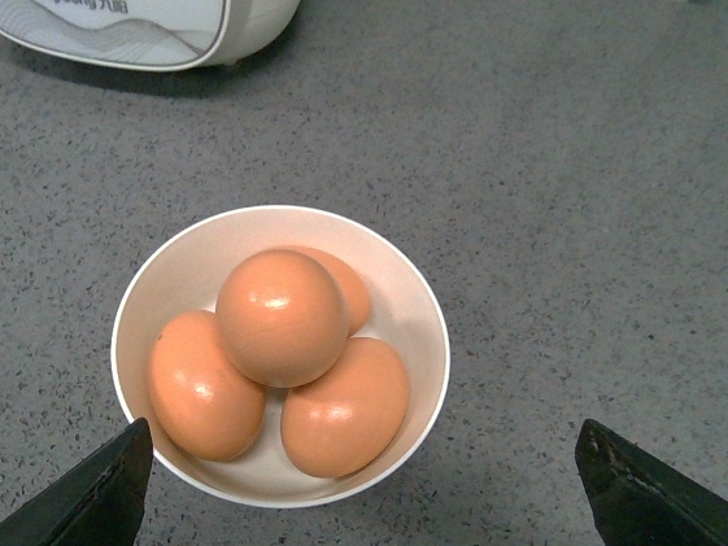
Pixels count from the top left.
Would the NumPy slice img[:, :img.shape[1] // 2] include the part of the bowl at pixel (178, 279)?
Yes.

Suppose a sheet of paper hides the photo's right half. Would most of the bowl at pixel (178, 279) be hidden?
No.

